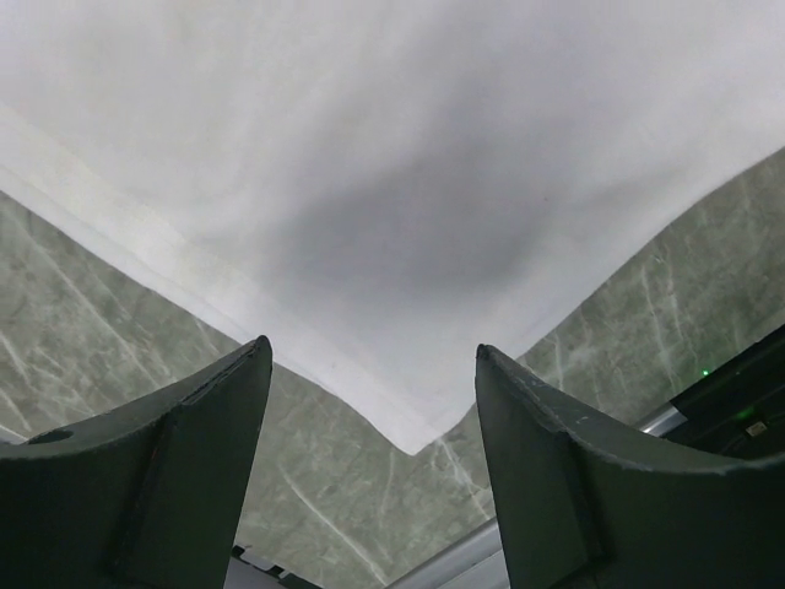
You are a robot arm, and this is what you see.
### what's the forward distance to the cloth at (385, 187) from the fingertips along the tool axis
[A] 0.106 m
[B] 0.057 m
[B] 0.057 m

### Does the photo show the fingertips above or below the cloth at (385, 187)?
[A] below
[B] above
[A] below

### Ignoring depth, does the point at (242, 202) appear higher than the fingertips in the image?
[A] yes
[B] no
[A] yes

